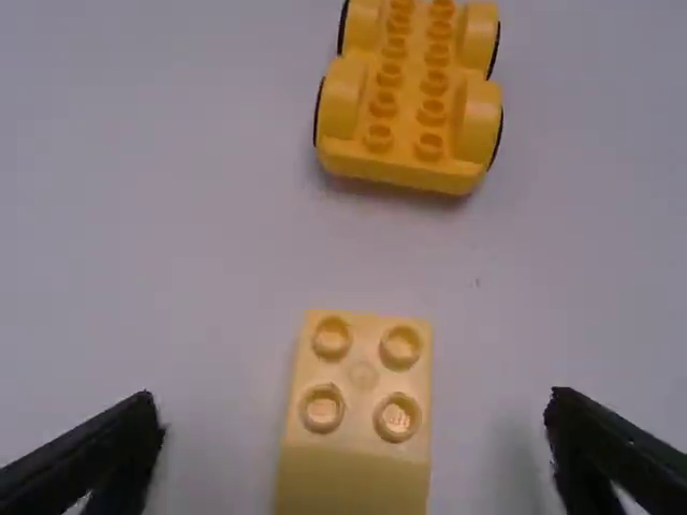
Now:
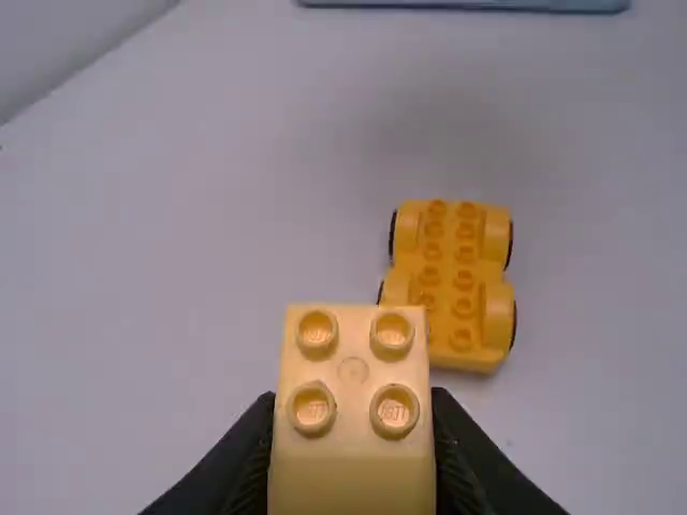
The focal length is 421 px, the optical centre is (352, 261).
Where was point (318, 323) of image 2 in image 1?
moved
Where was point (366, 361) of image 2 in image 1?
moved
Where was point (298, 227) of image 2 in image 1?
[217, 29]
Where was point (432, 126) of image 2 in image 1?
out of view
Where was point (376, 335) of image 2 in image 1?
moved
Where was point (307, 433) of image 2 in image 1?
moved
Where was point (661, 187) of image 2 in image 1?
[666, 23]
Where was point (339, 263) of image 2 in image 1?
[270, 72]
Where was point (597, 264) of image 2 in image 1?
[589, 97]
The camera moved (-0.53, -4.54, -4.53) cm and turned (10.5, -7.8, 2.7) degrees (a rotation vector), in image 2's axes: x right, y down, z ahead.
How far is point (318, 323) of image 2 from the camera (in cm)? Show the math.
Same point in image 1: it moved, so can't triangulate
Estimated depth ~ 9.3 cm
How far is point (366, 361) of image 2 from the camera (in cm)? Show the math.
Same point in image 1: it moved, so can't triangulate
Estimated depth ~ 8.8 cm
